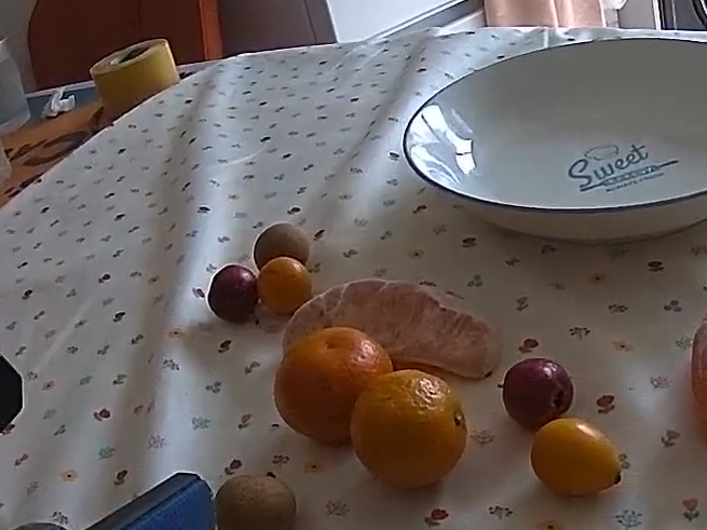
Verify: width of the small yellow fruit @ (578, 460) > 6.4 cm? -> no
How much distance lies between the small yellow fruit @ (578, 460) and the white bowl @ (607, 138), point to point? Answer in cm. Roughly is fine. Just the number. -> 24
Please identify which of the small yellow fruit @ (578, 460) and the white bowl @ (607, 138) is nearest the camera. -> small yellow fruit
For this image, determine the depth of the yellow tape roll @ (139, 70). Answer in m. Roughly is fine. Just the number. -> 0.68
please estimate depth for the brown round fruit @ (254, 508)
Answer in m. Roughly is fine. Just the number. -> 0.25
